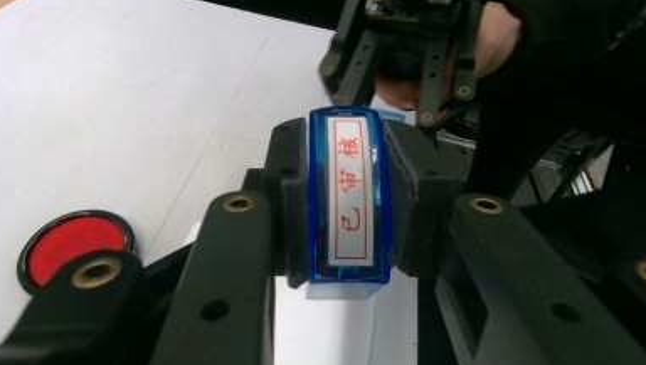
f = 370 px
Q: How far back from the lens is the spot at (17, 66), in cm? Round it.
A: approximately 36 centimetres
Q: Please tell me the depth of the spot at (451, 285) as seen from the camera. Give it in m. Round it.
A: approximately 0.08 metres
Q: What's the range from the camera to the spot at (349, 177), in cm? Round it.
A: approximately 9 centimetres
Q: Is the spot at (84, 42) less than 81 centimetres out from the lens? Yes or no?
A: yes
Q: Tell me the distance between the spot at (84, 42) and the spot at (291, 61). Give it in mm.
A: approximately 233 millimetres
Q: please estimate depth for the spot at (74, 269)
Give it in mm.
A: approximately 60 millimetres
